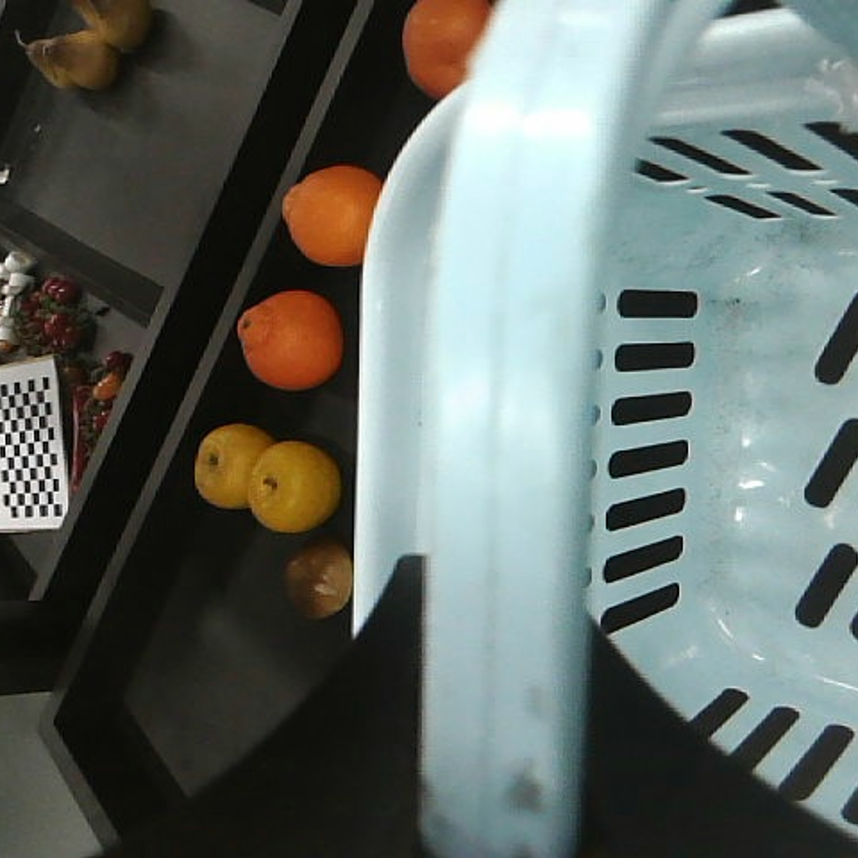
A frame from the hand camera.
**Question:** i need the depth for the orange at [290, 331]
**Answer:** 786 millimetres

**Question:** I'm curious how wide the orange at [290, 331] is.
**Answer:** 89 millimetres

